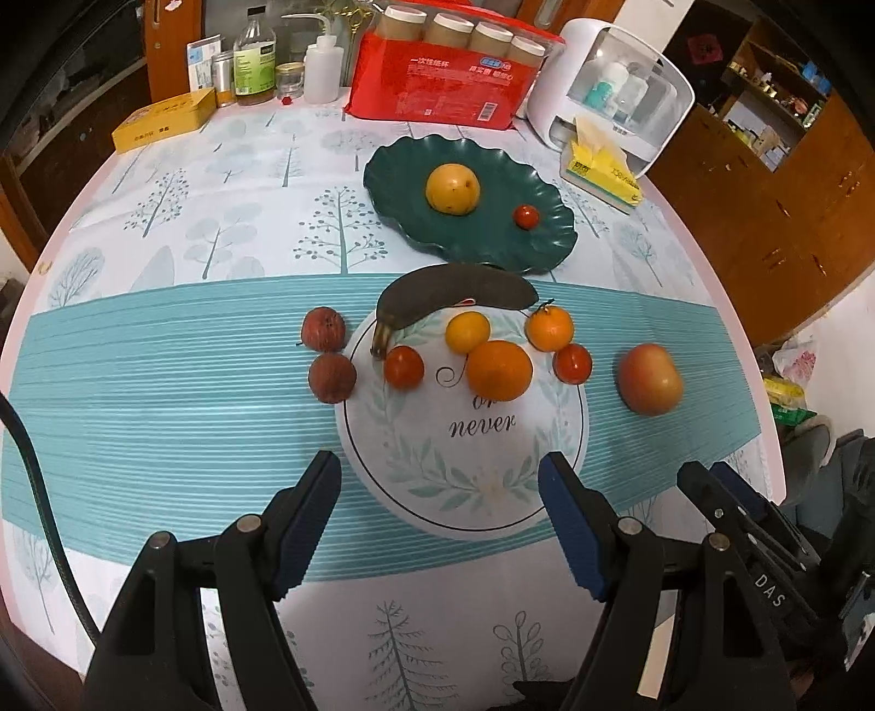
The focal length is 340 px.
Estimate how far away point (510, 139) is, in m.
0.46
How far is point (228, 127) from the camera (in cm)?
33.3
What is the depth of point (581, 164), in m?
0.40
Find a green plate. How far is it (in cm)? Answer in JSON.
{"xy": [487, 235], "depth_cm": 31.8}
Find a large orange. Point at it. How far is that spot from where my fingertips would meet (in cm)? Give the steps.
Where the fingertips would meet: pixel (434, 459), depth ≈ 13.1 cm
Large orange: pixel (499, 366), depth ≈ 22.0 cm
Ahead = object depth - fingertip depth = 22.0 - 13.1 = 8.9 cm
Right of the fingertips ≈ 4.3 cm
Down from the fingertips ≈ -3.8 cm
Straight-line distance = sqrt(ahead^2 + right^2 + down^2) = sqrt(8.9^2 + 4.3^2 + (-3.8)^2) = 10.6 cm
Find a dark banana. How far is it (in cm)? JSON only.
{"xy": [426, 290], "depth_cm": 24.4}
